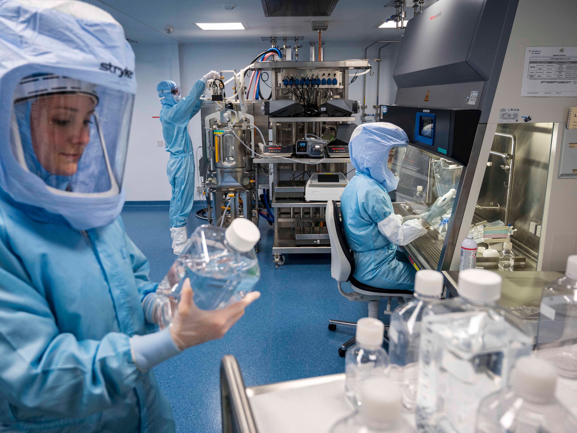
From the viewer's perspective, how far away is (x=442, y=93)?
1895 millimetres

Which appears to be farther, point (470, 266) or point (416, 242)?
point (416, 242)

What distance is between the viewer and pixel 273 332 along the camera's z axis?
9.23 ft

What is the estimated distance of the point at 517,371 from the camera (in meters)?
0.52

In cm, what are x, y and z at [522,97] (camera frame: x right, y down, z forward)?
(85, -43, 150)

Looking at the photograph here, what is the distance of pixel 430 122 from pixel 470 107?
36cm

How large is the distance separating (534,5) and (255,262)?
135 centimetres

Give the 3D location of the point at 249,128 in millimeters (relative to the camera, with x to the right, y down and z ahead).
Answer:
(-419, -944, 4384)

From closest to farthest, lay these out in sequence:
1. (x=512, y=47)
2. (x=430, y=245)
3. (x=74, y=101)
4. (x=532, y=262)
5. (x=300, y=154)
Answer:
1. (x=74, y=101)
2. (x=512, y=47)
3. (x=532, y=262)
4. (x=430, y=245)
5. (x=300, y=154)

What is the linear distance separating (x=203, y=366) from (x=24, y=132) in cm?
198

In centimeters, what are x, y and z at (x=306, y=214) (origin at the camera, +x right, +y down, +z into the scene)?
(22, -3, 496)

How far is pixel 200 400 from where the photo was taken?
2.16 meters

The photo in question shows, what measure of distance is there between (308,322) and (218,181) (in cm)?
200

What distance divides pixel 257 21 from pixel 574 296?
4239 millimetres

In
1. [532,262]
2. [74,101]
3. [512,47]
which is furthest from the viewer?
[532,262]

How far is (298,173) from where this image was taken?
473 cm

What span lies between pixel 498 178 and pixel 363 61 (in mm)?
2401

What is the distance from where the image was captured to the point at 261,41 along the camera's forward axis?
5.92 metres

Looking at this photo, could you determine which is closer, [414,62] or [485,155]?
[485,155]

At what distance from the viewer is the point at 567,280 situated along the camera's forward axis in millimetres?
988

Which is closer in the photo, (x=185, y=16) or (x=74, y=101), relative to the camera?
(x=74, y=101)

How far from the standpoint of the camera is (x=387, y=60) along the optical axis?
633cm

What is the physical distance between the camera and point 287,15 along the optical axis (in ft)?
10.5
